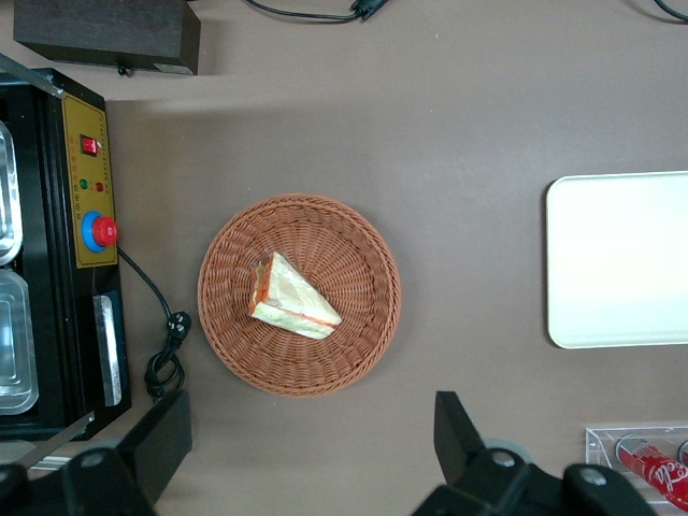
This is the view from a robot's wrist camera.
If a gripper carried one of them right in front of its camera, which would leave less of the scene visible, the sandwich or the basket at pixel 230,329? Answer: the basket
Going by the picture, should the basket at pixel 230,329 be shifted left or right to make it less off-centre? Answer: right
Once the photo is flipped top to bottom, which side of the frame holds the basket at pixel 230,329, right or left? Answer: left
